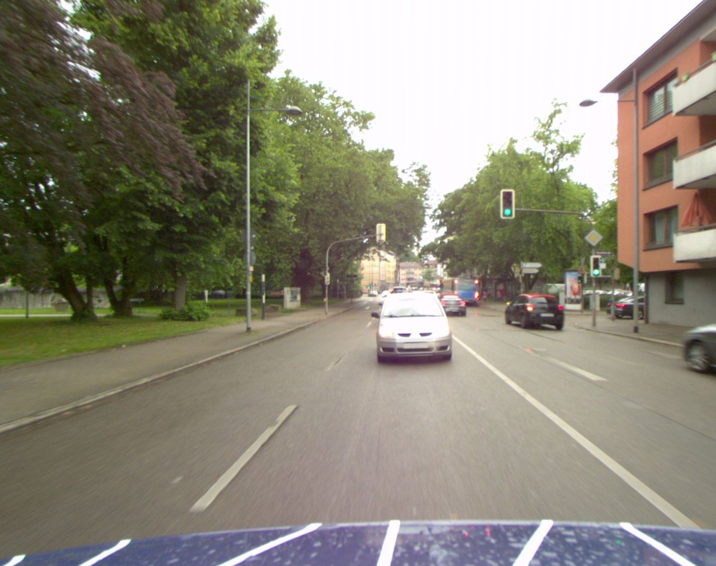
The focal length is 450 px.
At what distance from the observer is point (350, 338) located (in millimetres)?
16685

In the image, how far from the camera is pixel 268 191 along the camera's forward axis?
21.9 meters

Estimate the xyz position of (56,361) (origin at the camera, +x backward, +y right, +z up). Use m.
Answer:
(-10.83, -6.76, -1.81)

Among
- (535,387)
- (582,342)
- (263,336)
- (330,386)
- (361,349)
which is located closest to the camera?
(535,387)

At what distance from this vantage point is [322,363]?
1105 cm

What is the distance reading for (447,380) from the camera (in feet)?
27.0

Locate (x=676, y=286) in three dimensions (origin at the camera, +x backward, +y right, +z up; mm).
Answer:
(-18262, 13765, -169)

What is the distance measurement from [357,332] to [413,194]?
2199 centimetres

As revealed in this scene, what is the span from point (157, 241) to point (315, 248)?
23315 mm

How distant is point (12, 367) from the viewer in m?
9.91

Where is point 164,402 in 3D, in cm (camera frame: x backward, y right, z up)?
(-775, -317, -199)

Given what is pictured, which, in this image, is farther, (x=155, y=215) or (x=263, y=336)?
(x=155, y=215)

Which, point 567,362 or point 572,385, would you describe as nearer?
point 572,385

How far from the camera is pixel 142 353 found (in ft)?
42.3

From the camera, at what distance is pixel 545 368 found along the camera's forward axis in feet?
30.1

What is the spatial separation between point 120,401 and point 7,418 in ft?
4.98

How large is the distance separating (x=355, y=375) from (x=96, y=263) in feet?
46.6

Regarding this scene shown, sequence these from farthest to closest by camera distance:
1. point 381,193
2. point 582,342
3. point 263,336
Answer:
point 381,193 → point 263,336 → point 582,342

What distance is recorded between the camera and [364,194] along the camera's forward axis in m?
39.3

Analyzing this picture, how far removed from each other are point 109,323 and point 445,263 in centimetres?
5927

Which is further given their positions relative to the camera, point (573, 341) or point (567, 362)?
point (573, 341)

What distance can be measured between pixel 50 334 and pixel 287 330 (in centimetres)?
844

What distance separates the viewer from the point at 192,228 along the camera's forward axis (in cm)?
2107
